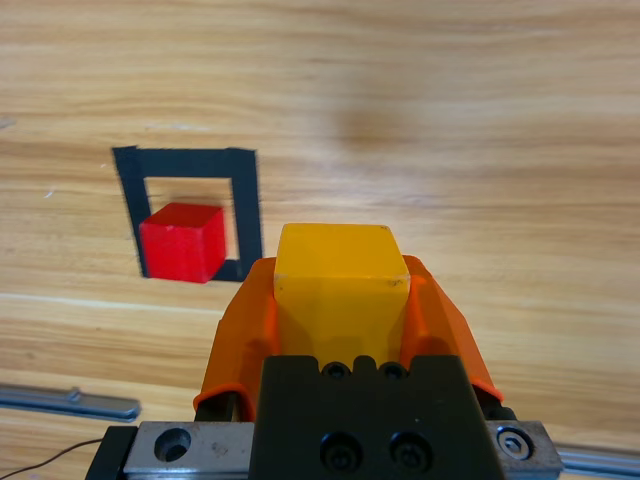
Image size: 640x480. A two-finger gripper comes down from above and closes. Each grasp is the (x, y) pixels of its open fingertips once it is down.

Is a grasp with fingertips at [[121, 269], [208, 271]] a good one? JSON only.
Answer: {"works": false, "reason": "finger_hits_object"}

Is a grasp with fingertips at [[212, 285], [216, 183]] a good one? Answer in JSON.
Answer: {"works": true}

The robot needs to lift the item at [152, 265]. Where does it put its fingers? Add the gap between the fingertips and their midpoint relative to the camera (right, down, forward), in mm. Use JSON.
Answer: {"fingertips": [[188, 176], [197, 285]], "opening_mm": 85, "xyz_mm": [-89, -9, 275]}

